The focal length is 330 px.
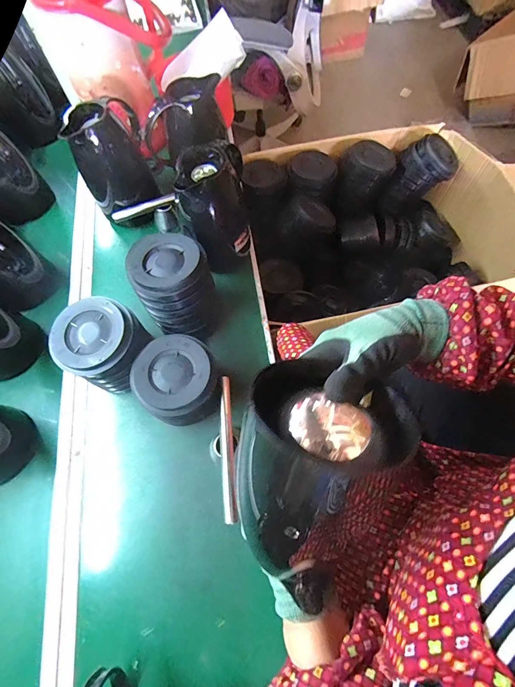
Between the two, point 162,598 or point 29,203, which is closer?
point 162,598

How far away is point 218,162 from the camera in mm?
521

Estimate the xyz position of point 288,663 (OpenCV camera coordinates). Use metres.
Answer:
(0.029, 0.293, 0.301)

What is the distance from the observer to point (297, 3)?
1074 millimetres

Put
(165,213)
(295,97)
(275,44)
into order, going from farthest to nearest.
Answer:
(295,97) → (275,44) → (165,213)

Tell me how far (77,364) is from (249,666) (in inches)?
18.12

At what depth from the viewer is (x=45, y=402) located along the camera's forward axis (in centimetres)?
63.5

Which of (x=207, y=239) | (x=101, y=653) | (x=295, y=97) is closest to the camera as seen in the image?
(x=101, y=653)

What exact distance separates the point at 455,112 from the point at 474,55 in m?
0.343

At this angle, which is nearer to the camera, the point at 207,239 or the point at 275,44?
the point at 207,239

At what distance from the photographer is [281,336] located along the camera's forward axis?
0.553m

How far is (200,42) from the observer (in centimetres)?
77.9

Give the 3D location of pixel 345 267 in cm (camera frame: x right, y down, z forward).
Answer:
(24.0, -20.5, 89.3)

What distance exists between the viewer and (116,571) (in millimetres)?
485

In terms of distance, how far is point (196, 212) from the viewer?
0.553 meters

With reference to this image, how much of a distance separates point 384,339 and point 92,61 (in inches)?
28.89

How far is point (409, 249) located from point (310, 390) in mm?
747

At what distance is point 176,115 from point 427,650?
2.490 ft

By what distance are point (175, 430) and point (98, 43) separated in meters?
0.697

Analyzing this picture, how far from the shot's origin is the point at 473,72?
5.737ft

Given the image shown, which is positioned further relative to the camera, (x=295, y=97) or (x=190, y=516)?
(x=295, y=97)

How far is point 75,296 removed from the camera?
0.642 metres

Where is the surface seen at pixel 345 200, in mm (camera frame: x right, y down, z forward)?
(225, -365, 839)
